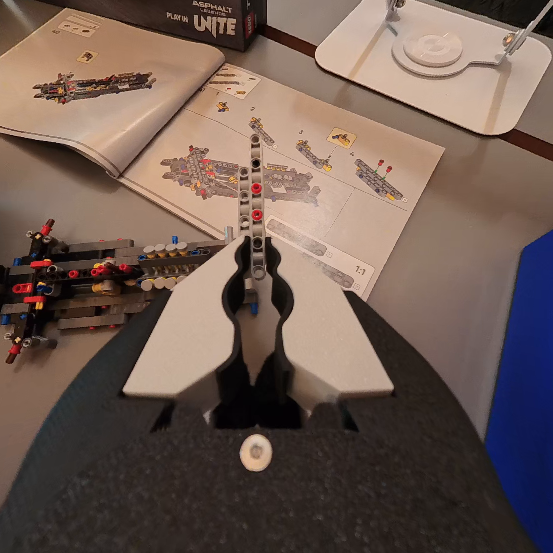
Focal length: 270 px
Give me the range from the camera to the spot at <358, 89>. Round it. 0.30 m
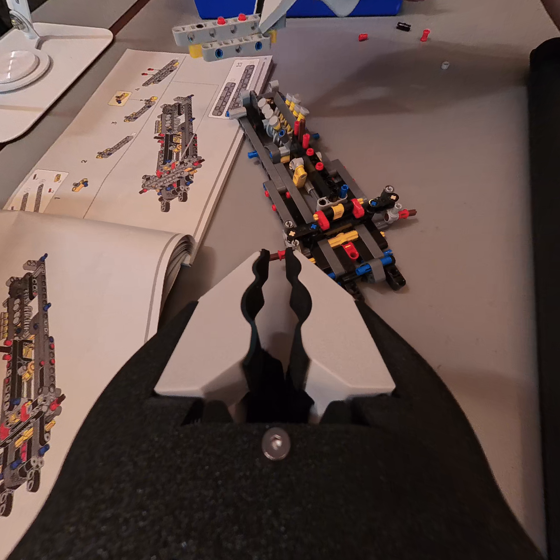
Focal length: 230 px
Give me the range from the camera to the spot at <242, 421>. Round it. 0.14 m
